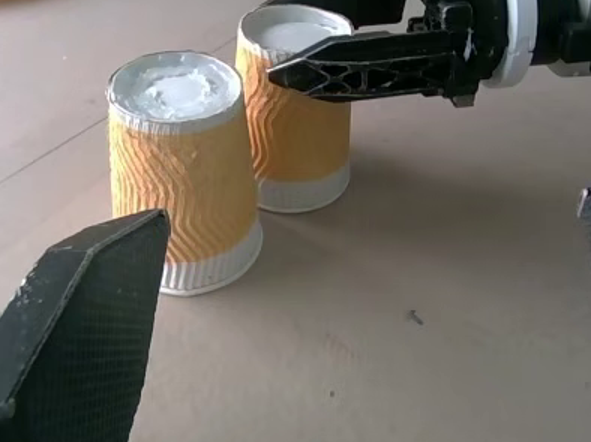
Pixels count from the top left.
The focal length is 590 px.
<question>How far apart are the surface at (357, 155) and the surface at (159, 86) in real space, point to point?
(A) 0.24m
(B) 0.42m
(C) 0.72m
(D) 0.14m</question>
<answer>(D)</answer>
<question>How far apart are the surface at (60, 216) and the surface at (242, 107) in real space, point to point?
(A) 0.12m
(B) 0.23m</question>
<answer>(A)</answer>
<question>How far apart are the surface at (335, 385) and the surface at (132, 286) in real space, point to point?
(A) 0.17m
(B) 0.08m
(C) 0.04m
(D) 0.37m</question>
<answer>(A)</answer>
